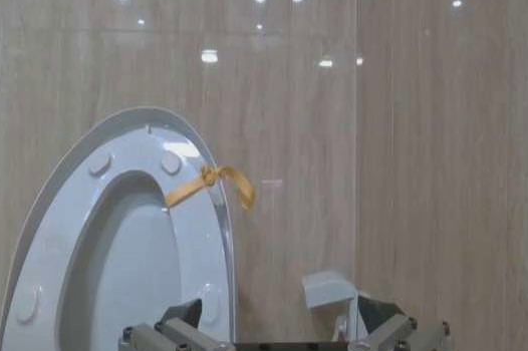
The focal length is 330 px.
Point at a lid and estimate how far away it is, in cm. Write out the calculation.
Position in the image: (136, 304)
Opposite edges: (11, 271), (235, 290)
Size in pixels = √((235 - 11)² + (290 - 271)²) = 225 px
Actual size ≈ 38.6 cm
Distance from the camera = focal length × actual size / size in pixels = 330 × 38.6 / 225 = 56.6 cm
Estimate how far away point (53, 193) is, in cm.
59.2
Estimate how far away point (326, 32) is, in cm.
86.8
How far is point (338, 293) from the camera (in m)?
0.694
